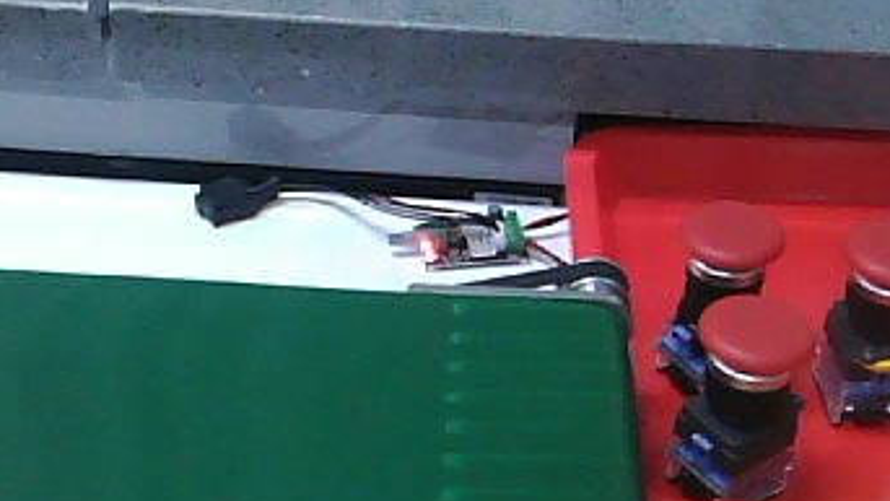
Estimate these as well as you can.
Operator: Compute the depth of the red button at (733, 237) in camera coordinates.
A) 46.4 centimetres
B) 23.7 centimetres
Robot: A)
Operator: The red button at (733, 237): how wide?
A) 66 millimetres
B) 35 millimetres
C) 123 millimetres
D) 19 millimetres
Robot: B)
